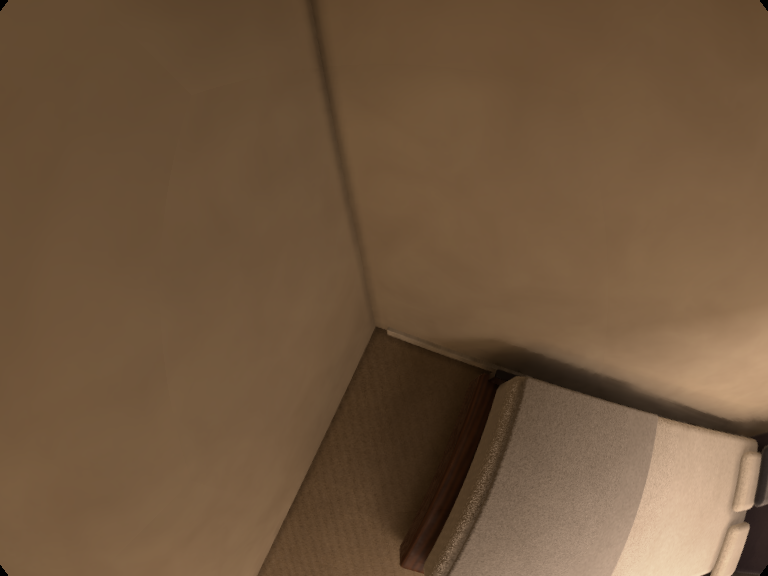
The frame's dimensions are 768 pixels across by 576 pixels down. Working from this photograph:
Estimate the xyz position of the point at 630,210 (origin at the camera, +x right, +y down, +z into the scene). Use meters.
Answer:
(0.617, -0.194, 0.507)

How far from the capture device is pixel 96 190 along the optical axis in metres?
0.220

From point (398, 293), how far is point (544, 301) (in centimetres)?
71.7

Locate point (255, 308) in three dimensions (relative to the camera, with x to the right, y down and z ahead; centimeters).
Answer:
(-32.6, 5.2, 67.2)

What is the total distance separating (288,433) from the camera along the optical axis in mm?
1107

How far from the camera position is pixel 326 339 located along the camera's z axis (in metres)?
1.213

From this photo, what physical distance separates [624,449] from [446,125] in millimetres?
1617

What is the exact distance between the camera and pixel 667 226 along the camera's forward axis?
18.30 inches

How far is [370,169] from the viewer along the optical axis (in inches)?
31.67

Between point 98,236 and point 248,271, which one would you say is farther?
point 248,271

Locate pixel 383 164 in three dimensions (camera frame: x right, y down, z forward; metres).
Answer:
(-0.001, -0.355, 0.768)

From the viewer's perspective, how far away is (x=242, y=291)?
60.4cm

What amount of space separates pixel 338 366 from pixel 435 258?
82.9cm

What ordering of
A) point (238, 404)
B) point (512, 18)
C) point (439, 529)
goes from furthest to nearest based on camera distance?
point (439, 529)
point (238, 404)
point (512, 18)

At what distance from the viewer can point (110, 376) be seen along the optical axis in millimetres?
299

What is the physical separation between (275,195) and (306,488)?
180.4cm

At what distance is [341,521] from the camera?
1.396 m

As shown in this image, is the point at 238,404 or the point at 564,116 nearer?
the point at 564,116

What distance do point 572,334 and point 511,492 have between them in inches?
29.34

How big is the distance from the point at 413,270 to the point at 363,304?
47.5 centimetres

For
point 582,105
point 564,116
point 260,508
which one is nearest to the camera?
point 582,105

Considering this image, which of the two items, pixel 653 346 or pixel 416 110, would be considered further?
pixel 653 346

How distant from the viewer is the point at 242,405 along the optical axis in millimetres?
719
